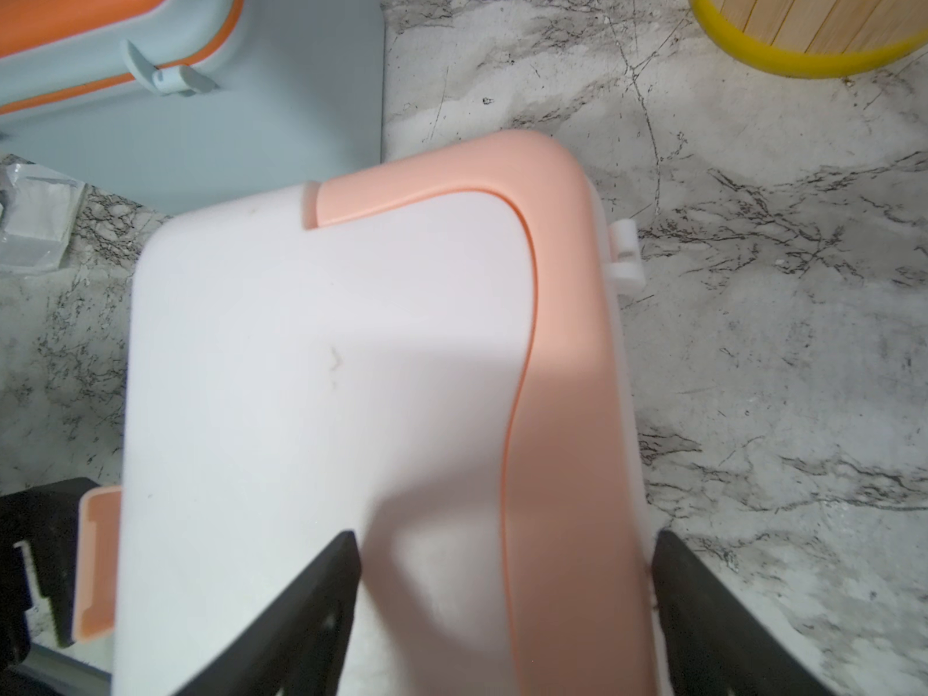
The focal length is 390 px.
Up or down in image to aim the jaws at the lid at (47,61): Up
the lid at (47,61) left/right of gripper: Left
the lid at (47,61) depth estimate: 17 cm
